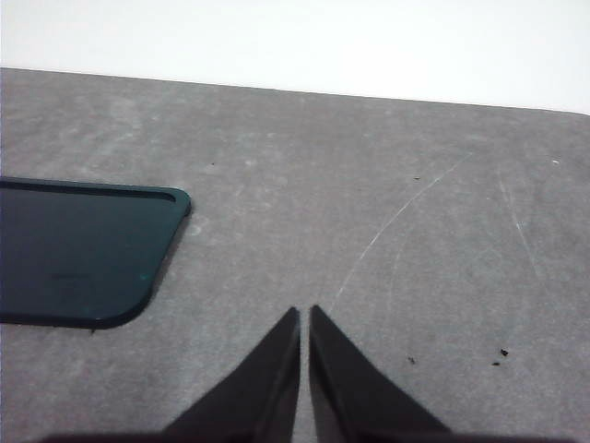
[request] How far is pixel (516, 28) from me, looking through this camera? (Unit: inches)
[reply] About 24.3 inches
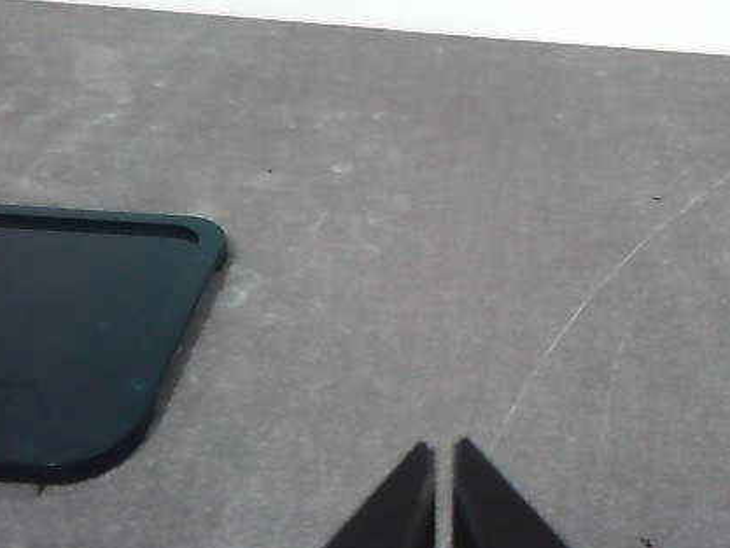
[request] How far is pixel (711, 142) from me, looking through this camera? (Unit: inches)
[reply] About 20.3 inches
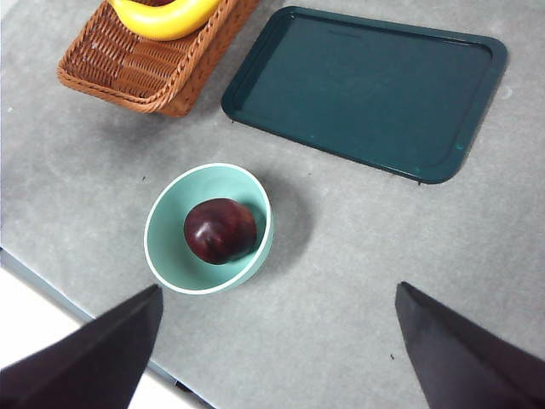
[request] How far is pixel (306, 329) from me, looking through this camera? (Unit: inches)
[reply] About 13.0 inches
